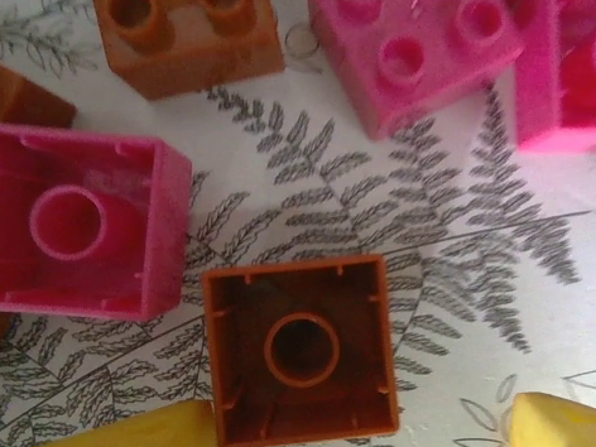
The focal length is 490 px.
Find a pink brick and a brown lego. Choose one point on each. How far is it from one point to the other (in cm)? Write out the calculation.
Pink brick: at (76, 222), depth ≈ 9.1 cm
Brown lego: at (186, 14), depth ≈ 8.8 cm
Gap in the image plane ≈ 4.3 cm
Depth gap = 9.1 - 8.8 = 0.3 cm
Distance = sqrt(gap in the image plane^2 + depth gap^2) = sqrt(4.3^2 + 0.3^2) = 4.3 cm
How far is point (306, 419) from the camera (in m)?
0.092
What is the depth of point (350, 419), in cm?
8.9
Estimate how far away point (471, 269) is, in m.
0.111
